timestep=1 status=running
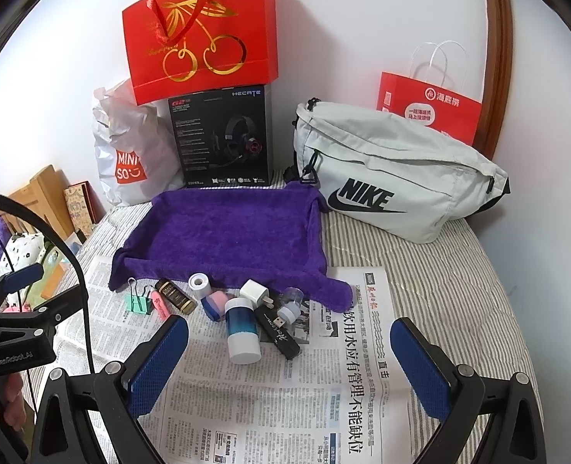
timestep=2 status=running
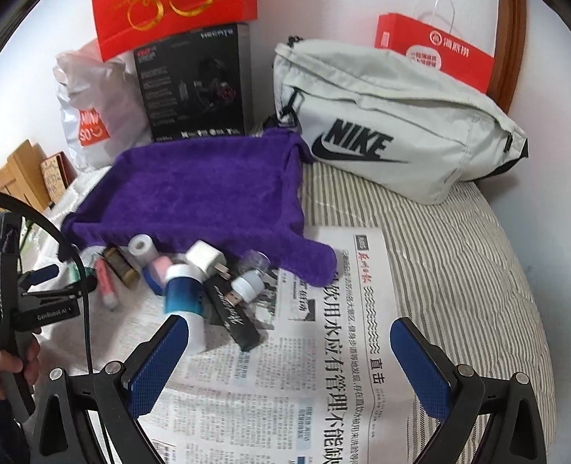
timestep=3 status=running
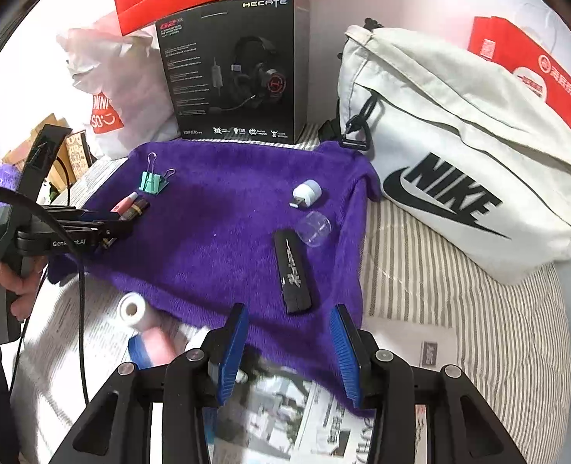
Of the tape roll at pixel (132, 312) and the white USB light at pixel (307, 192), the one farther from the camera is the white USB light.
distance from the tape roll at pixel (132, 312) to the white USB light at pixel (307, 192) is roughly 194 millimetres
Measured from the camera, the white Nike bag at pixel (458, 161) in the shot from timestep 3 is 159 millimetres away.
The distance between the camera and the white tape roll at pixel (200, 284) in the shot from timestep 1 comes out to 308 millimetres.
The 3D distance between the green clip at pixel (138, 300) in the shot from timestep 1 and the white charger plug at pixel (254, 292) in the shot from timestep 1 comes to 179 millimetres.
